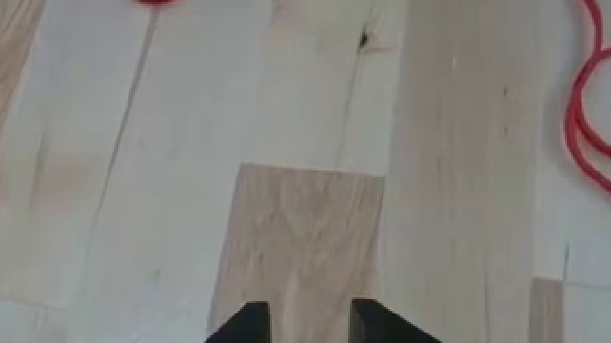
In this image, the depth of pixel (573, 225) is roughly 182 mm.
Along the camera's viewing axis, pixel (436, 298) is 177 mm out.
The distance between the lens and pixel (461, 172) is 192 mm.
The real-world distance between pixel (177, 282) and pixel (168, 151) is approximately 45 mm.
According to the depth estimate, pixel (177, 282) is 184 mm from the camera.
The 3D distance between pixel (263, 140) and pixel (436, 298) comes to 73 mm.
